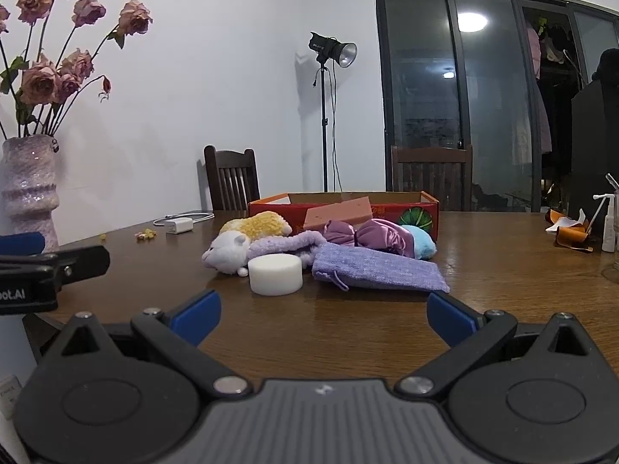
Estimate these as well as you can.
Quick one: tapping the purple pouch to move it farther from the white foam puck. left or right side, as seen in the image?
left
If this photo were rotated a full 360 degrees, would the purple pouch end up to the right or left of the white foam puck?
right
